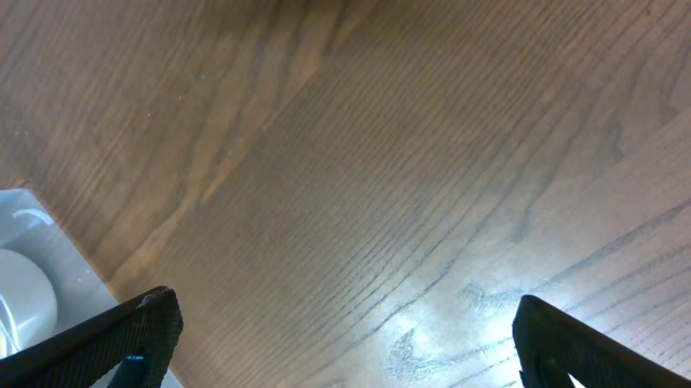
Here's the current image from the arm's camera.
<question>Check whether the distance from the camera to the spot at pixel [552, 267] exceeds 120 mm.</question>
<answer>Yes.</answer>
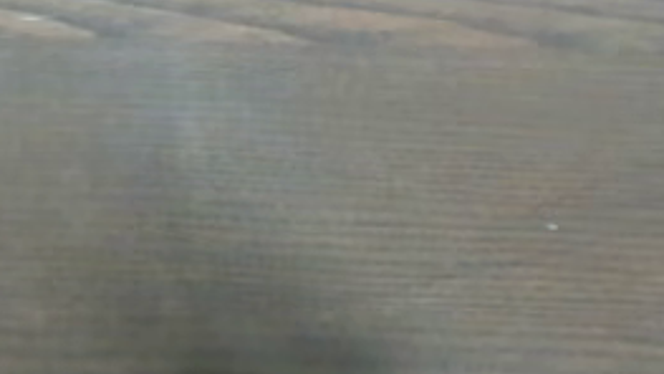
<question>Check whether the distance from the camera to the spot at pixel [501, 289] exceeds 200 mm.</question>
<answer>Yes.</answer>
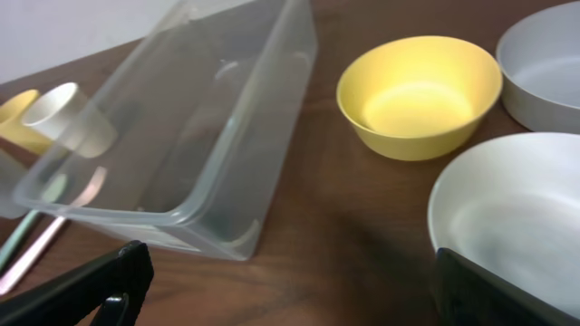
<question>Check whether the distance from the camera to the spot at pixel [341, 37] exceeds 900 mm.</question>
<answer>No.</answer>
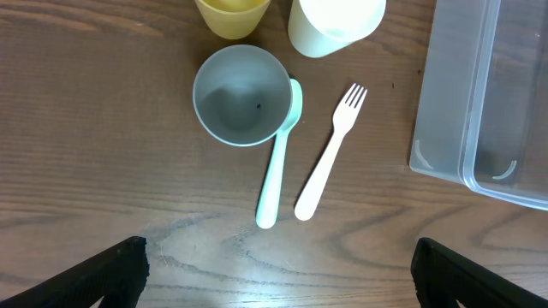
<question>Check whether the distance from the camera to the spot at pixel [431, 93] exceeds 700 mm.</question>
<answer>No.</answer>
